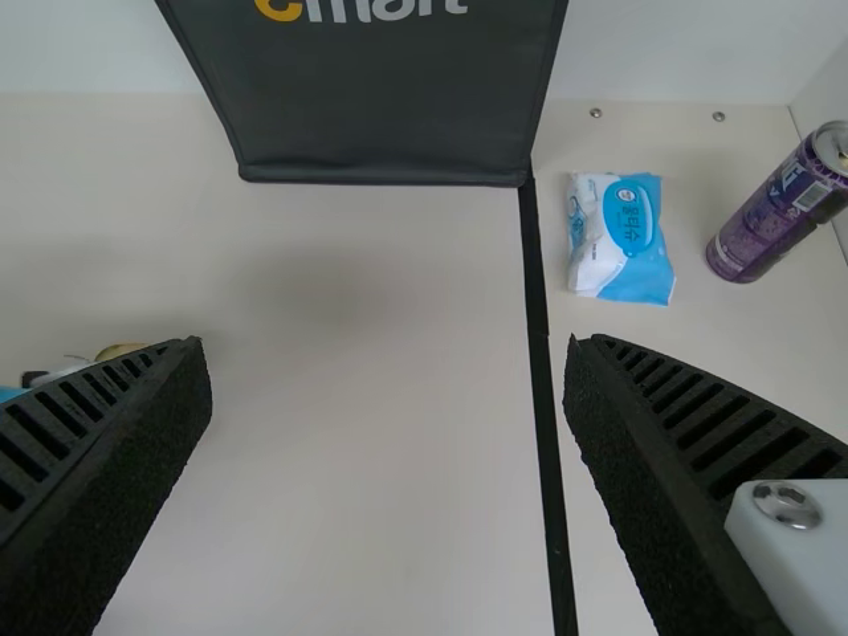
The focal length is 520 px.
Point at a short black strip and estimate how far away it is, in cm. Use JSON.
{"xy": [531, 241], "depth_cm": 51.6}
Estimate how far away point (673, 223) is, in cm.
52.8
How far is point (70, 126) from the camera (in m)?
0.571
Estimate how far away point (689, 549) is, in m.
0.064
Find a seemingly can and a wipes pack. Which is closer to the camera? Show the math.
Seemingly can: at (804, 192), depth ≈ 38.3 cm
Wipes pack: at (619, 261), depth ≈ 44.7 cm
Compare the depths: 38.3 < 44.7
Closer: seemingly can
